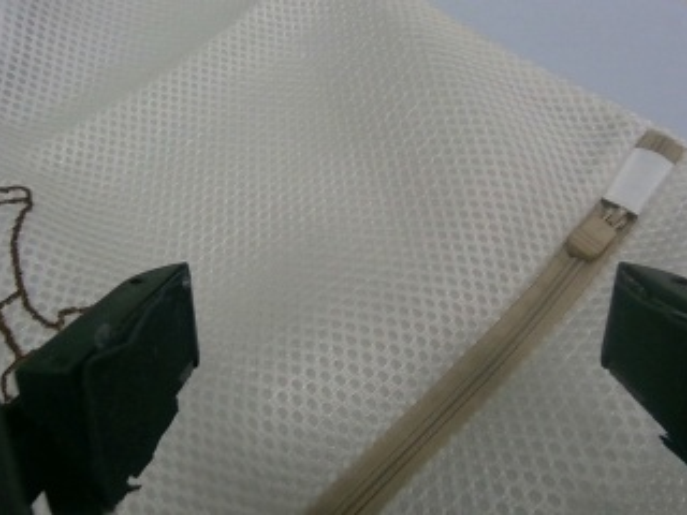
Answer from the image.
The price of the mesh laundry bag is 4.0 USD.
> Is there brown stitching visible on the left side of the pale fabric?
Yes, brown stitching is visible on the left side of the fabric.
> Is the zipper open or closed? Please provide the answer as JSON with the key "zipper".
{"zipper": "closed"}
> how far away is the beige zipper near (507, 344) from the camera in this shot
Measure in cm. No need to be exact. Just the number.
14
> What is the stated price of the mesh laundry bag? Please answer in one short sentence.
The stated price of the mesh laundry bag is 4.0 USD.
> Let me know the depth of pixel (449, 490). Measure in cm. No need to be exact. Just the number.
12
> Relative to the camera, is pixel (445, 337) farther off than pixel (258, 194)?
no
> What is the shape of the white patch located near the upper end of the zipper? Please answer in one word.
Rectangular
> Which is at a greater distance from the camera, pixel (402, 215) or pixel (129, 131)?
pixel (129, 131)
